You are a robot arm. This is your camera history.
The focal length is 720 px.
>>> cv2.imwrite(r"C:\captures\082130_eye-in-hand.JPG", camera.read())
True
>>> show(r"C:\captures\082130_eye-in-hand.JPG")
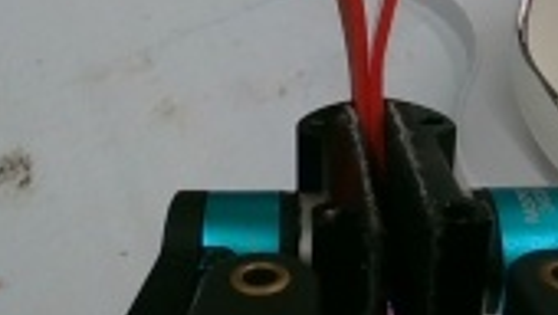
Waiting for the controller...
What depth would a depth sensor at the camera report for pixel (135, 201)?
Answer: Maybe 307 mm.
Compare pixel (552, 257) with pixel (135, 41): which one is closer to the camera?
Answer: Closer: pixel (552, 257)
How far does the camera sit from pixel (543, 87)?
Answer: That's 241 mm.
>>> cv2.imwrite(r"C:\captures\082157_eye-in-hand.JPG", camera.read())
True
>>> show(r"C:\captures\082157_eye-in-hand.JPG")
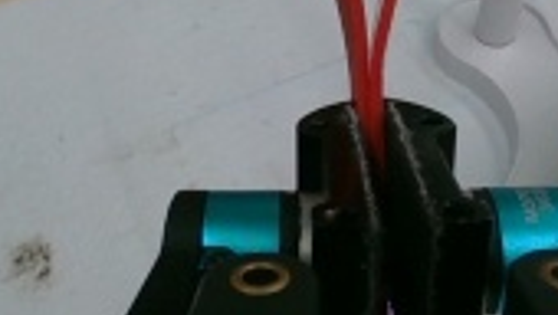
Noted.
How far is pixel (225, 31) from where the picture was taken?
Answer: 390 mm.
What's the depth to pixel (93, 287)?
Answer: I'd estimate 298 mm.
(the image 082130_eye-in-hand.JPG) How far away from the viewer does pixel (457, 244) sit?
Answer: About 77 mm from the camera.
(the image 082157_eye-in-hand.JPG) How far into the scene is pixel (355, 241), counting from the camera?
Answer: Estimated at 80 mm.
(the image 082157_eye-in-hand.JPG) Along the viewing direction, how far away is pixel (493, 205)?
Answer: Around 85 mm.
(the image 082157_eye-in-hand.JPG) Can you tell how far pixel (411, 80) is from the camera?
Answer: Roughly 359 mm from the viewpoint.
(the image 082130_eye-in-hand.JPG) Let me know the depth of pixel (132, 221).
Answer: It's 302 mm away.
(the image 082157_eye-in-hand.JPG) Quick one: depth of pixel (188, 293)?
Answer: That's 81 mm.
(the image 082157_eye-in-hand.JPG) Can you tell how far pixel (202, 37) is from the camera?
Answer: 387 mm.
